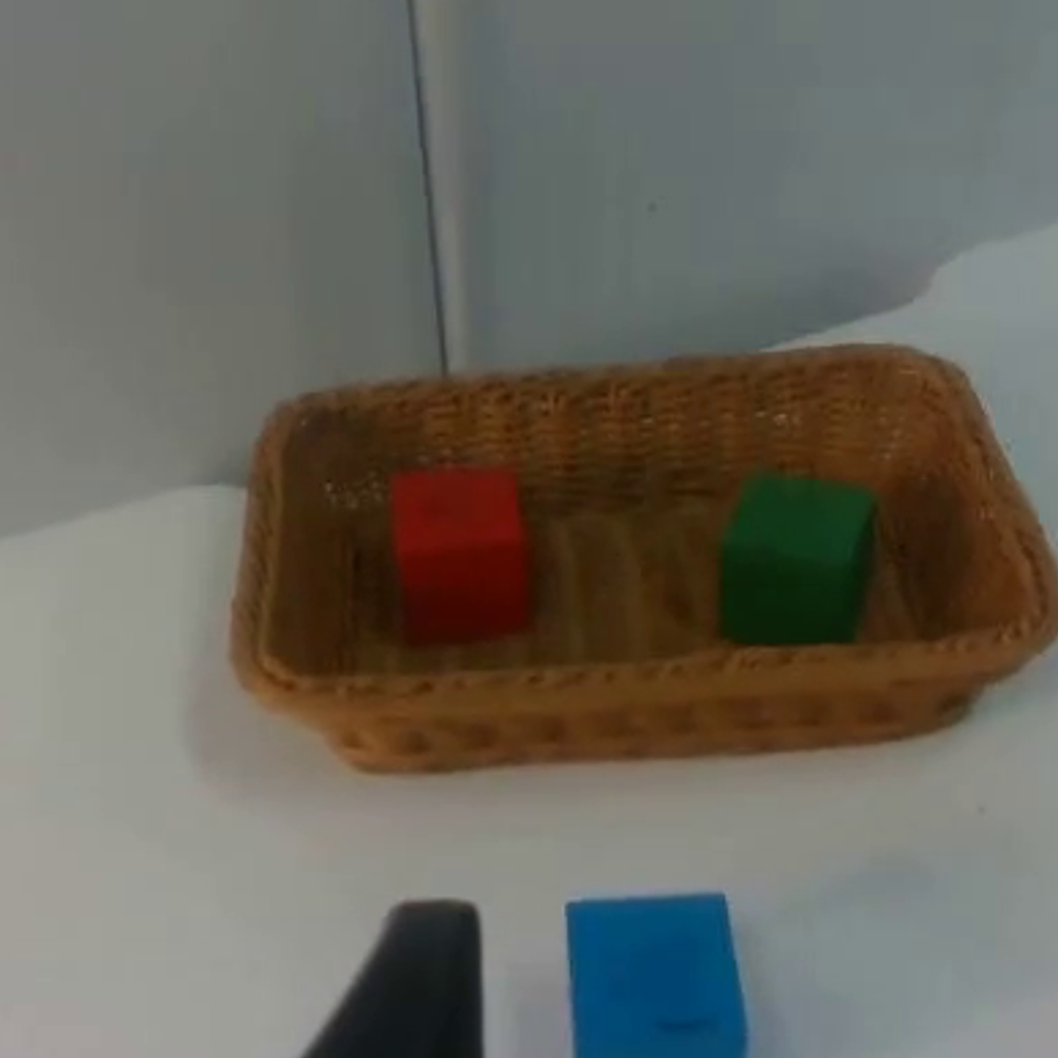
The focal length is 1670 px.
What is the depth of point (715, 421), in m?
0.71
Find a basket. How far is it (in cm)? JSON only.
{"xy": [633, 462], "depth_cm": 71.1}
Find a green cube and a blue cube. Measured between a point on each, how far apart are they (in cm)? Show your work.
Green cube: pixel (797, 543), depth ≈ 61.2 cm
Blue cube: pixel (658, 1007), depth ≈ 47.5 cm
Offset across the image ≈ 14.6 cm
Depth offset = 61.2 - 47.5 = 13.7 cm
Total distance = sqrt(offset across the image^2 + depth offset^2) = sqrt(14.6^2 + 13.7^2) = 20.0 cm
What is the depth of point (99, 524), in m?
0.73
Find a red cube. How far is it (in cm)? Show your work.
Location: (456, 516)
Edges: (456, 471), (466, 639)
Span in pixels = sqrt((466 - 456)^2 + (639 - 471)^2) = 168 px
Real span ≈ 6.6 cm
Distance = focal length * real span / span in pixels = 1670 * 6.6 / 168 = 65.6 cm
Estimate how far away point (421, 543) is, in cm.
62.0
